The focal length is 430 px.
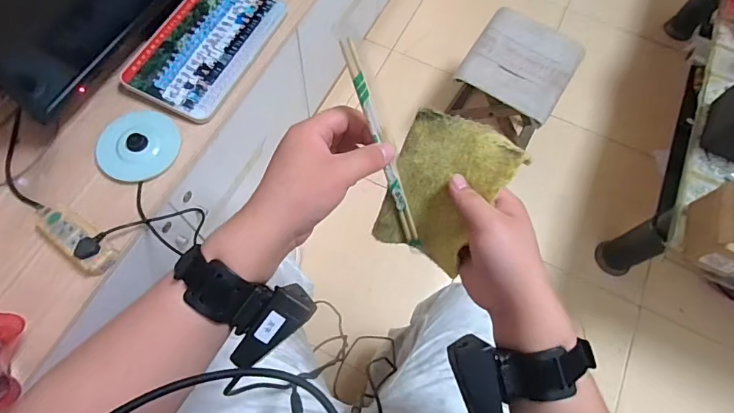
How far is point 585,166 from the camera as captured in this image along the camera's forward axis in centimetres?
136.1

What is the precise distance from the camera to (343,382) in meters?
1.018

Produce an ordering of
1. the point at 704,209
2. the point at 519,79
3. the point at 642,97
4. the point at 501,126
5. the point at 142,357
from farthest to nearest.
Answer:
the point at 642,97, the point at 501,126, the point at 519,79, the point at 704,209, the point at 142,357

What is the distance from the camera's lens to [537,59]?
1.219 m

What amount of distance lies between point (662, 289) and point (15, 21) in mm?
2016

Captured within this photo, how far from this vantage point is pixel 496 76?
3.830 feet

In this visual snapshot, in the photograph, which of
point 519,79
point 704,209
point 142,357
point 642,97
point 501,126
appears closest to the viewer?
point 142,357

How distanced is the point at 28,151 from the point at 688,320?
1704mm

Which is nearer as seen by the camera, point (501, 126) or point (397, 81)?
point (501, 126)

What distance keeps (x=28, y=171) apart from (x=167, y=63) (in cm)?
33.1

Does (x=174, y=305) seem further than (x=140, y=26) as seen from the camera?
No

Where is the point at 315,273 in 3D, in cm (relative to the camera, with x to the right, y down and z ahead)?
(-14.5, 18.6, 121.2)

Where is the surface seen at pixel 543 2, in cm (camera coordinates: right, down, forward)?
(74.3, -85.8, 182.4)

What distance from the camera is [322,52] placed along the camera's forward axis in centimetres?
134.7

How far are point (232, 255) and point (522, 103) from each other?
1.018 m

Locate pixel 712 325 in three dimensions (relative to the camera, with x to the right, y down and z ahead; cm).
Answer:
(100.0, 34.3, 125.4)

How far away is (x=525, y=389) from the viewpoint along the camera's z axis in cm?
33.0

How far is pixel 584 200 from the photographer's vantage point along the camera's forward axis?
136.4 centimetres

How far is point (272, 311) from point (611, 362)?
4.055ft

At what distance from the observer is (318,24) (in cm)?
129.7

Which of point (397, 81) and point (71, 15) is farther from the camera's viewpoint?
point (397, 81)

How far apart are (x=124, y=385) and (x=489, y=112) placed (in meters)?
1.239

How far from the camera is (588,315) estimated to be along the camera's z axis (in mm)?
1266
